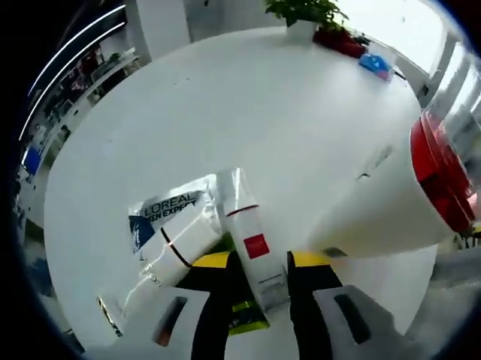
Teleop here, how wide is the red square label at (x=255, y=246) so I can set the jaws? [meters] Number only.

0.015

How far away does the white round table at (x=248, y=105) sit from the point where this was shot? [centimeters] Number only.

22.6

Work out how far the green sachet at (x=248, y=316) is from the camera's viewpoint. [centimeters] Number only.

10.1

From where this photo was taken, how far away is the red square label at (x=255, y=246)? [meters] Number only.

0.108

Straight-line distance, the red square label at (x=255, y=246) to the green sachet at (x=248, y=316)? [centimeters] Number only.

7.0

